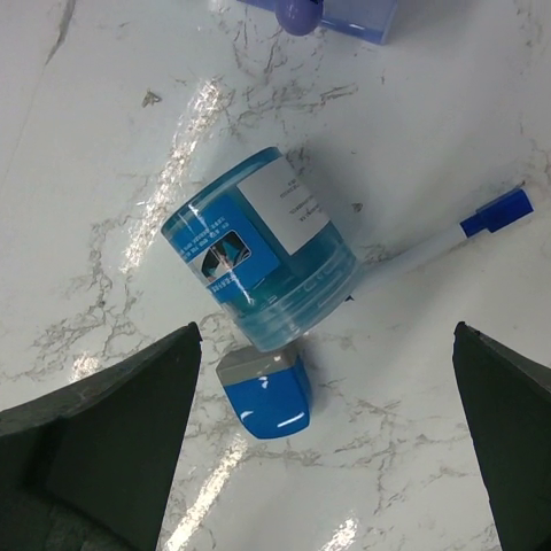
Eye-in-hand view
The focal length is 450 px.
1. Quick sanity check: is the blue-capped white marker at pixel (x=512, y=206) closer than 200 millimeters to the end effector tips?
yes
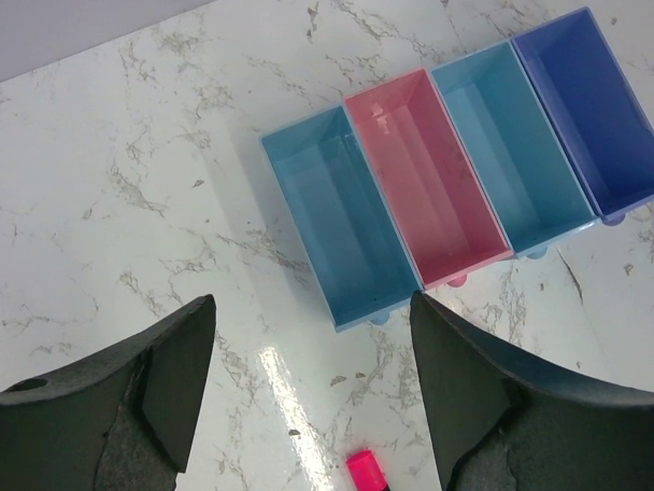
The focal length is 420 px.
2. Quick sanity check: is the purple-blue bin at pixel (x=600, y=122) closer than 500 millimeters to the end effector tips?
yes
